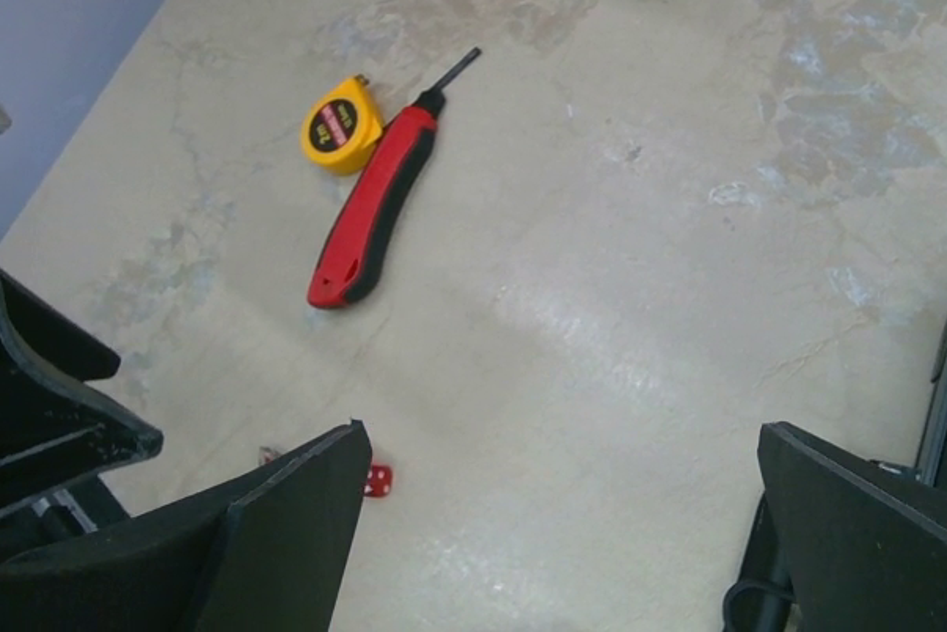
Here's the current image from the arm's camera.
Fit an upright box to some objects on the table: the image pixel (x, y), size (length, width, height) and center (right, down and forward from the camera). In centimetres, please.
red black screwdriver: [351, 261]; [18.7, 3.8, 2.1]; [-4.9, -8.9, 44.8] cm
yellow tape measure: [341, 132]; [5.8, 5.7, 2.1]; [-8.5, -12.5, 47.7] cm

